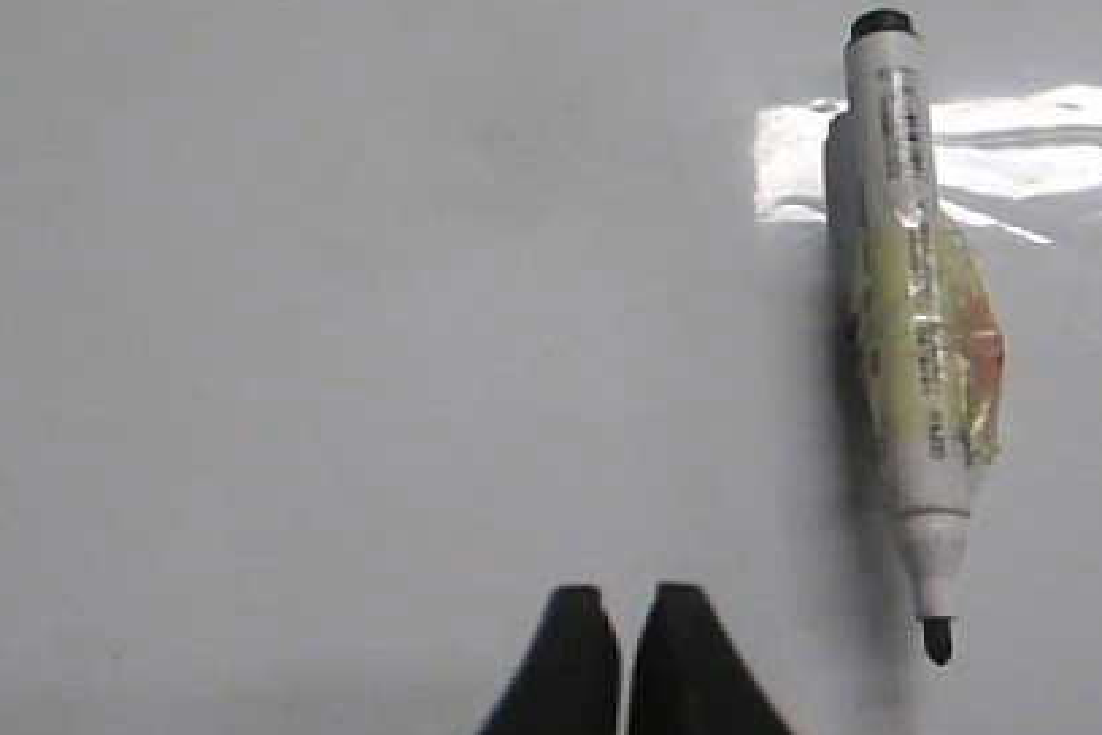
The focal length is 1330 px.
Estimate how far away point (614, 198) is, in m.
0.289
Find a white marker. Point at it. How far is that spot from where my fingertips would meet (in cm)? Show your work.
Where the fingertips would meet: pixel (621, 681), depth ~ 11.6 cm
White marker: pixel (919, 344), depth ~ 25.0 cm
Ahead = object depth - fingertip depth = 25.0 - 11.6 = 13.4 cm
Right of the fingertips ~ 5.6 cm
Down from the fingertips ~ -2.5 cm
Straight-line distance = sqrt(ahead**2 + right**2 + down**2) = sqrt(13.4**2 + 5.6**2 + (-2.5)**2) = 14.7 cm
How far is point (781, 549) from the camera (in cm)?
26.2
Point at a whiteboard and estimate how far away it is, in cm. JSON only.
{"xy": [249, 195], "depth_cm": 29.3}
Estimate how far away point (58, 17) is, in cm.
31.0
